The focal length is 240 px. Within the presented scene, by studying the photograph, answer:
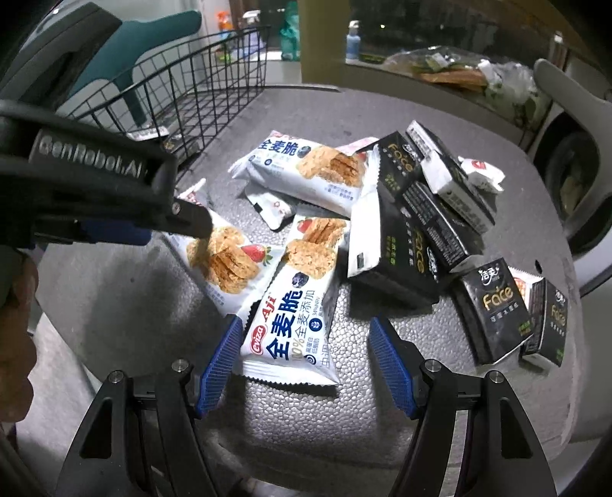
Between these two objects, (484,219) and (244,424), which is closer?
(244,424)

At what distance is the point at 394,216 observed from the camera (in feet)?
0.368

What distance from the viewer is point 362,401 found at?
10.4 centimetres

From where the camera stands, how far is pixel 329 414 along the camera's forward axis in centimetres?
10.2

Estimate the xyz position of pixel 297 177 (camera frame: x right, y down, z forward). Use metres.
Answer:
(-0.005, -0.048, 0.141)

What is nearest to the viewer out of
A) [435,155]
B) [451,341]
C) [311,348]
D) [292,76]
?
[311,348]

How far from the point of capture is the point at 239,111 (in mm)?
258

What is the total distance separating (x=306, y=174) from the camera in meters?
0.139

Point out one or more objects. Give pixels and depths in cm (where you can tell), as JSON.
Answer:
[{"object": "washing machine", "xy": [574, 164]}, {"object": "teal chair", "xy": [153, 42]}, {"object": "blue-print cracker packet", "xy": [295, 321], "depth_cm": 10.1}]

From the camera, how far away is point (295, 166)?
0.468 feet

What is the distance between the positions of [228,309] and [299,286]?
42mm

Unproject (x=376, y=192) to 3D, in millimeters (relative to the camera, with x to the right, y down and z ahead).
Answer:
(36, -32, 112)

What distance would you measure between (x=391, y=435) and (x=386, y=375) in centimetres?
4.7

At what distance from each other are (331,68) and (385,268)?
0.649 m

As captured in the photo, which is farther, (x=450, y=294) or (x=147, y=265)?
(x=147, y=265)

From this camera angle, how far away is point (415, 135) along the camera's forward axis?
177 mm

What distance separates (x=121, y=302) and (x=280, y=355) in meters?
0.135

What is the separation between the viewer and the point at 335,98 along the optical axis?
268 mm
